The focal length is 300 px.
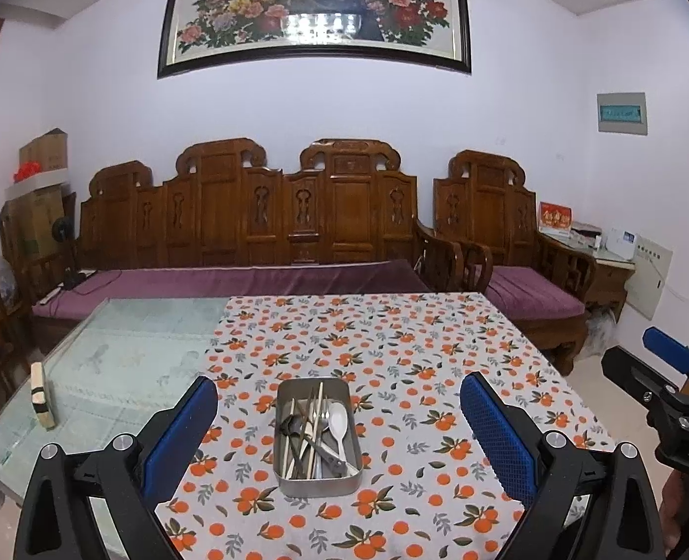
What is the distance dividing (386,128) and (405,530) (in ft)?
5.39

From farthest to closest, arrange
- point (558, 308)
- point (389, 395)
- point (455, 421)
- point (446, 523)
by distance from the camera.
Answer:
point (558, 308) > point (389, 395) > point (455, 421) > point (446, 523)

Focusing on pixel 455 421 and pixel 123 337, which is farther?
pixel 123 337

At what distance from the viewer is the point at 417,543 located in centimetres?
26.9

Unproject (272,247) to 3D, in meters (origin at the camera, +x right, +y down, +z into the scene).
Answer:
(-0.369, -0.168, 1.528)

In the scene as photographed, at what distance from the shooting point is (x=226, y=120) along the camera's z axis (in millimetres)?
1391

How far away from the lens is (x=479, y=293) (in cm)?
98.8

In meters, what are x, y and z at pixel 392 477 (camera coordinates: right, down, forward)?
(0.073, 0.291, 0.376)

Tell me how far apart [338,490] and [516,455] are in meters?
0.36

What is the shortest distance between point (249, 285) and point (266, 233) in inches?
14.02

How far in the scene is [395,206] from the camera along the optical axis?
1.55 metres

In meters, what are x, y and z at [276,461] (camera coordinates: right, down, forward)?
(-0.097, 0.259, 0.370)

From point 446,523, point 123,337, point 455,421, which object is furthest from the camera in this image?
point 123,337

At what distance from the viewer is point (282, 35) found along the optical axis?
122.8 cm

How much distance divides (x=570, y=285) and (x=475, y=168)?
832 mm

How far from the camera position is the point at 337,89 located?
1378mm

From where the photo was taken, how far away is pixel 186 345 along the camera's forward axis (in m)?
0.67

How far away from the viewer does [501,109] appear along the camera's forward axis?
1428 millimetres

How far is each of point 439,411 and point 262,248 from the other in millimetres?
1255

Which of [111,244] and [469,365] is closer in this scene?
[469,365]

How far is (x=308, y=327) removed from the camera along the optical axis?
772mm

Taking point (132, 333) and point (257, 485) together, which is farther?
point (132, 333)

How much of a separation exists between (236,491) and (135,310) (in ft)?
2.41
